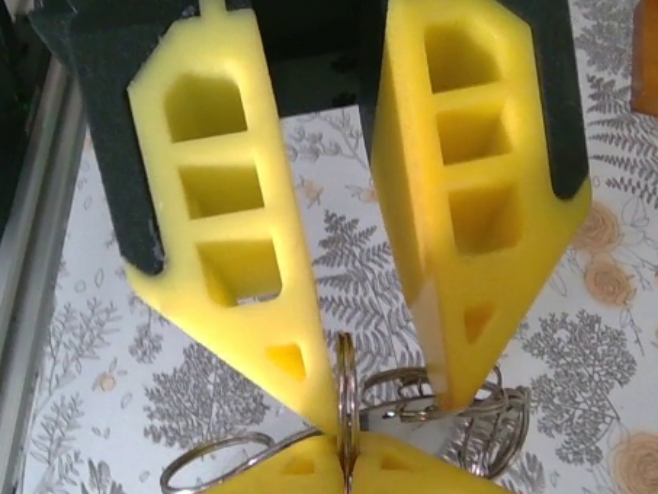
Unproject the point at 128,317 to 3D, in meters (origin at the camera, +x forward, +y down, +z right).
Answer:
(0.316, 0.039, -0.111)

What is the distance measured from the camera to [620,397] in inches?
11.54

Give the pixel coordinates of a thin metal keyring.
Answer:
[344, 379]

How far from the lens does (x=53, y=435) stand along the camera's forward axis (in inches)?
11.13

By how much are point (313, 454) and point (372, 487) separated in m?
0.01

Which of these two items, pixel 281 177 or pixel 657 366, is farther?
pixel 657 366

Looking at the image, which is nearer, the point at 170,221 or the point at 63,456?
the point at 170,221

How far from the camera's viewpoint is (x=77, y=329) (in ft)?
1.02

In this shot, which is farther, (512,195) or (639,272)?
(639,272)

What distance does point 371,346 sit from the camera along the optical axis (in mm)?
308

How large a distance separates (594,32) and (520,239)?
1.432 feet

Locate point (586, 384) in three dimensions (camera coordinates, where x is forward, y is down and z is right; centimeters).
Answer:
(29.6, 7.3, 13.6)

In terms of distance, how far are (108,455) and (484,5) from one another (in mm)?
272

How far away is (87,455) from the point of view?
0.911 feet

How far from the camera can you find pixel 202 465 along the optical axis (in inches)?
10.83

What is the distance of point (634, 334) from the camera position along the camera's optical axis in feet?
1.02

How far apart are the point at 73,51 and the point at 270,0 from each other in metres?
0.04

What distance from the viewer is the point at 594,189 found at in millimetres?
363
